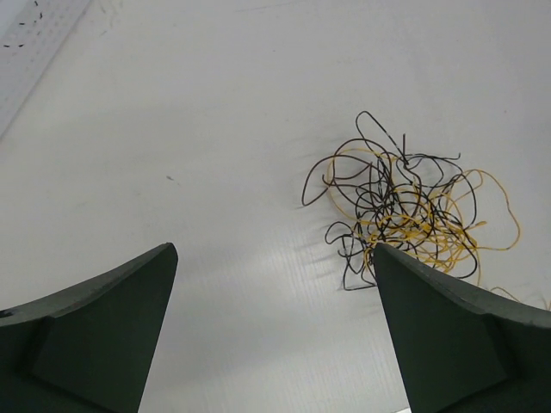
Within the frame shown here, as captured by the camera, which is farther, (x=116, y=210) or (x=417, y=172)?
(x=417, y=172)

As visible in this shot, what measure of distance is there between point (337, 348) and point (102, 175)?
28.5 centimetres

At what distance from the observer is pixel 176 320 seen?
0.319 meters

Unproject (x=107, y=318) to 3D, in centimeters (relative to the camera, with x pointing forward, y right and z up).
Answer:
(9.3, -4.3, -2.8)

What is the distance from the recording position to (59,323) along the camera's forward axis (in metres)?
0.073

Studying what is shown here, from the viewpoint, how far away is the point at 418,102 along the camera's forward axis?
375 mm

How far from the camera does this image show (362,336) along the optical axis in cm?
32.7

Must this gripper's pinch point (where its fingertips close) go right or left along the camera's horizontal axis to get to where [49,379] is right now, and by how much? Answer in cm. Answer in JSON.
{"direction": "left", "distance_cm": 4.3}

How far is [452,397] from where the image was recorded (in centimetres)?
8.3

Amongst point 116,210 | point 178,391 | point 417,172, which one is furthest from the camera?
point 417,172

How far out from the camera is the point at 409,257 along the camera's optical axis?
0.398ft

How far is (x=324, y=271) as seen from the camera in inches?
13.19

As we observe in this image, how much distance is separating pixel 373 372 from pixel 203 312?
6.79 inches

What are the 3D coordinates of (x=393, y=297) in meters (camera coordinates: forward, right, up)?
(0.125, 0.047, -0.030)

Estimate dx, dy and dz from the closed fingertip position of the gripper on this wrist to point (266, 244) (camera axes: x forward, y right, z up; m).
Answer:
(0.187, 0.001, -0.011)

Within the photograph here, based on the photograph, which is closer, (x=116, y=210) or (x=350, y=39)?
(x=116, y=210)

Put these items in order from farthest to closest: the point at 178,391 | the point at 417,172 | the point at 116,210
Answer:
the point at 417,172
the point at 116,210
the point at 178,391

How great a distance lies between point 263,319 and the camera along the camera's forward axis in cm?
32.4

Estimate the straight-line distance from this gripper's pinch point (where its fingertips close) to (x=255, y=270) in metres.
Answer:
0.185

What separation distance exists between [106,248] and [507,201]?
0.422 metres

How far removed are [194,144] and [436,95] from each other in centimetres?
27.9

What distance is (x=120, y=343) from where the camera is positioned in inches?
3.93

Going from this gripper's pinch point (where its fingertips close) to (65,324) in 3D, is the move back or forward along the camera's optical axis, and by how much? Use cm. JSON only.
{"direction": "back", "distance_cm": 7.5}

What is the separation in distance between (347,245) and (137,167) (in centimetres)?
22.6

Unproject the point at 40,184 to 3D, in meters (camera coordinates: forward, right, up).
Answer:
(0.334, -0.221, 0.032)

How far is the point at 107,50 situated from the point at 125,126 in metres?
0.089

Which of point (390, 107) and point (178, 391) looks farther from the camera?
point (390, 107)
